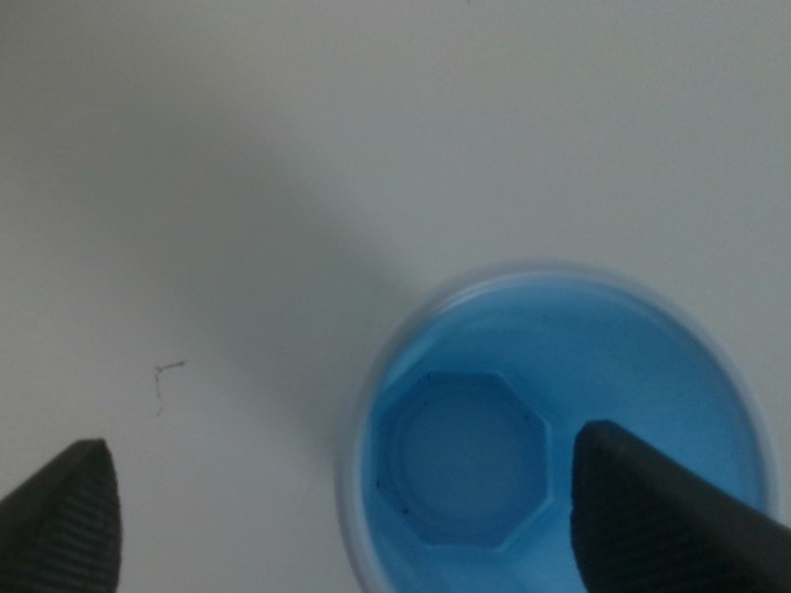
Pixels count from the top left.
- end effector lateral offset to the cup located at (549, 437): Right: 0.055 m.
- approach-axis distance from the fingertips to the cup located at (549, 437): 0.069 m.
